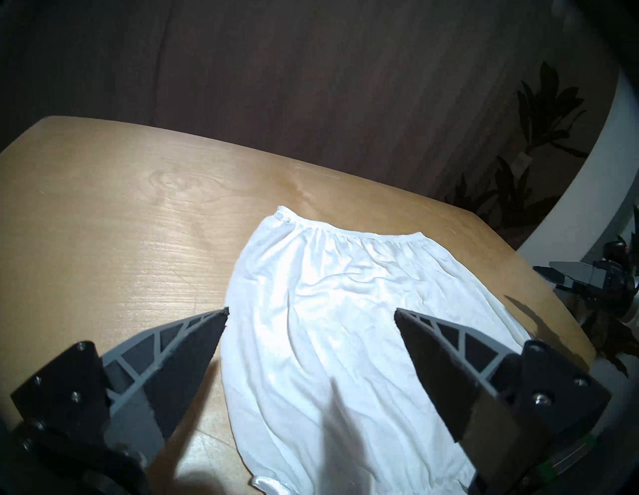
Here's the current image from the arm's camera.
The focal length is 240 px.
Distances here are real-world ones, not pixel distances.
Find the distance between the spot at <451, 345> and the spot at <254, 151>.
Straight line: 0.477 meters.
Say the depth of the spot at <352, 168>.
Looks like 1.188 meters.
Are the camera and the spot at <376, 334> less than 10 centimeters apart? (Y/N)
N
